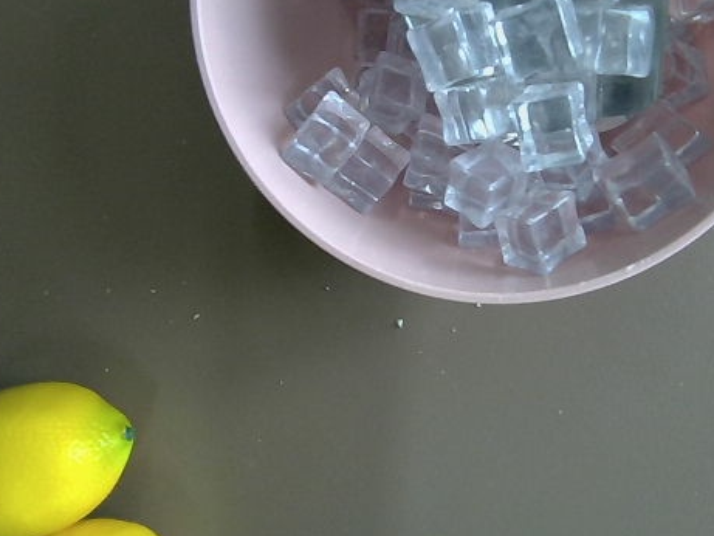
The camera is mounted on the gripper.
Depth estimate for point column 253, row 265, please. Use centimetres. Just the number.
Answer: 34.9
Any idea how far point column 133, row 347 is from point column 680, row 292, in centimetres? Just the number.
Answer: 26.2
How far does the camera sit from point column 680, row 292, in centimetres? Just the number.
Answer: 31.6
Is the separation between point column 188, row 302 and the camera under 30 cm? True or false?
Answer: False
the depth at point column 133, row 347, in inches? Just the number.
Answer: 14.4
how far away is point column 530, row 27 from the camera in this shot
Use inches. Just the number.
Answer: 8.8
